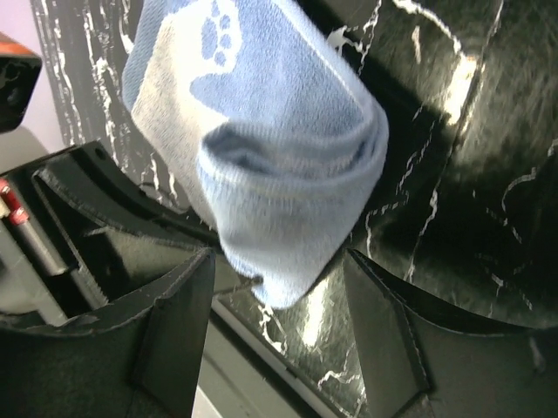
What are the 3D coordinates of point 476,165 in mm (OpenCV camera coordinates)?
(64, -16, 112)

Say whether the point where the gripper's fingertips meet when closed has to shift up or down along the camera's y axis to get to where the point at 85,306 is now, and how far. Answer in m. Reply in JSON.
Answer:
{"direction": "down", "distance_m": 0.028}

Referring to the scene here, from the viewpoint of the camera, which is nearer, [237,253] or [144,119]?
[237,253]

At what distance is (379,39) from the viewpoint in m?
0.12

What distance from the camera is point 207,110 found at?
0.18 m

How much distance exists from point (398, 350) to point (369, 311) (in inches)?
1.00

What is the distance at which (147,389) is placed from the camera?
0.07 meters

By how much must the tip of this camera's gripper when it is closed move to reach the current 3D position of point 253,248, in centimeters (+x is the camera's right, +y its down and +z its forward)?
(-1.2, -0.3, 1.0)

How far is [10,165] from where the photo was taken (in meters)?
0.16

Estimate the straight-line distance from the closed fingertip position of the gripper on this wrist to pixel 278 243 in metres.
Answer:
0.006

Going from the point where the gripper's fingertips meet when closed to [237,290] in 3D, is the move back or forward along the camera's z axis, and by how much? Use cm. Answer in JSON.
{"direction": "forward", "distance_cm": 4.3}

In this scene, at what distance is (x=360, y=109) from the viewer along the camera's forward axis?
0.403 ft

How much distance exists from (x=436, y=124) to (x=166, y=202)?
0.828 feet

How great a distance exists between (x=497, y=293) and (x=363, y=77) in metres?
0.09

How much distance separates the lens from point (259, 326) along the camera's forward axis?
250 mm

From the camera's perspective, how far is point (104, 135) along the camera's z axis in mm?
390

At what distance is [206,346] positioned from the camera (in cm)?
33.4

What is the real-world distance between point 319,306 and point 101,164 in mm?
143

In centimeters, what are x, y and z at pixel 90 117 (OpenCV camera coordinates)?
(-23.3, -11.6, 41.0)

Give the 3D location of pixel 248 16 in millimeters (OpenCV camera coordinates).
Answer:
(-15, -85, 147)

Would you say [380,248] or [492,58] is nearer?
[492,58]

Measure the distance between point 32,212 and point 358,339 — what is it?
144 mm

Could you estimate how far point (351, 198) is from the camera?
0.431ft

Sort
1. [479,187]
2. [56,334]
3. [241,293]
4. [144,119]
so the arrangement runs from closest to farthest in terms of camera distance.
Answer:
[56,334]
[479,187]
[144,119]
[241,293]

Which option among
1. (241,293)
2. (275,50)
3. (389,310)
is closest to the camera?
(389,310)

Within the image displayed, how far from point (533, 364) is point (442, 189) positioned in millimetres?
89

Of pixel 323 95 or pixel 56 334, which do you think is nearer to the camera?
pixel 56 334
